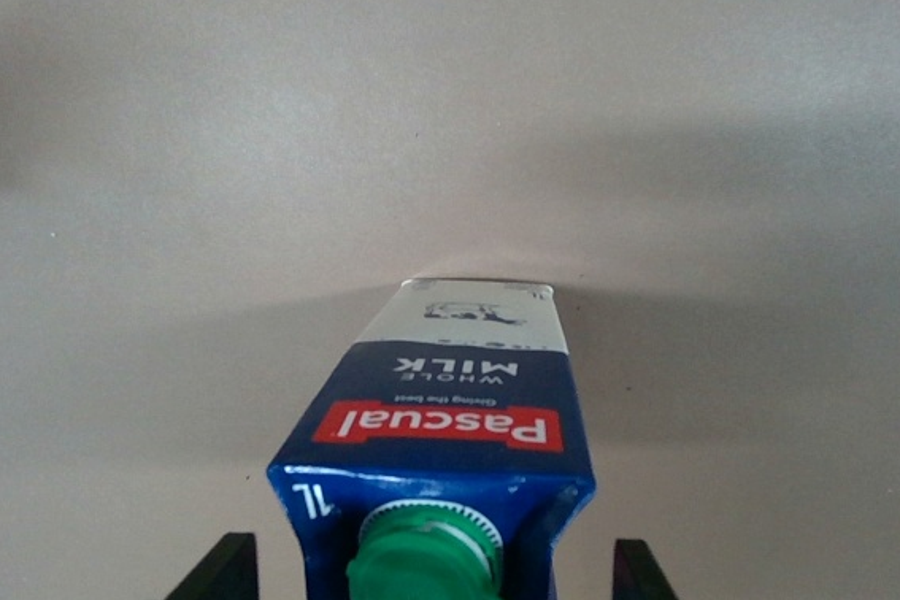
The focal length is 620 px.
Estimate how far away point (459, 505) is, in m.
0.125
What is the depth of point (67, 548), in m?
0.366
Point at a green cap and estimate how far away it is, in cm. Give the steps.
Position in the image: (426, 570)
Endpoints: (347, 570), (499, 597)
Apparent size = √((499 − 347)² + (597 − 570)²) = 154 px
Physical size ≈ 3.1 cm
Depth = focal length × physical size ÷ apparent size = 620 × 3.1 ÷ 154 = 12.5 cm
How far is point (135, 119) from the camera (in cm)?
29.1
